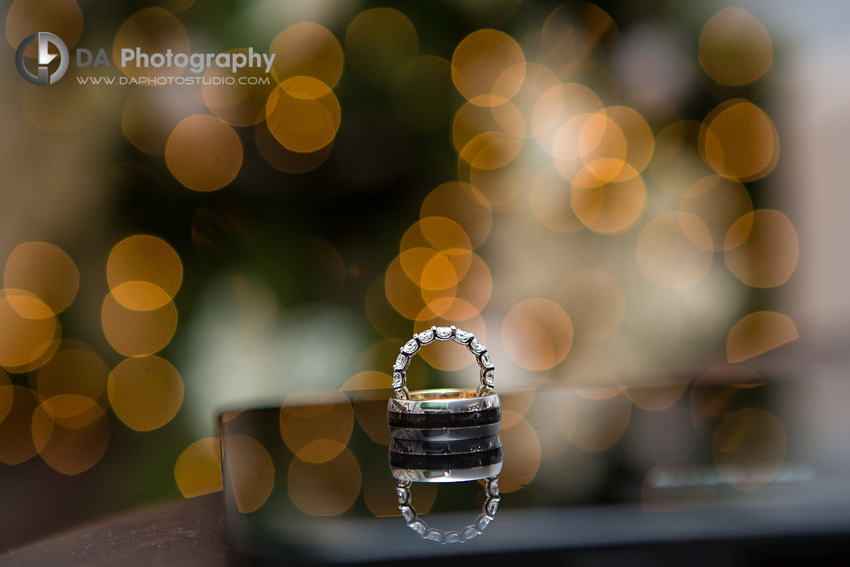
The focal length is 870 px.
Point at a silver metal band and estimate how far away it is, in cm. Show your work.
Location: (444, 432)
Opposite edges: (390, 434), (498, 431)
Span in the image = √((498 − 390)² + (434 − 431)²) = 108 px
Physical span ≈ 2.1 cm
Depth = focal length × physical span ÷ span in the image = 870 × 2.1 ÷ 108 = 16.9 cm
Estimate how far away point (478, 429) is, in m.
0.170
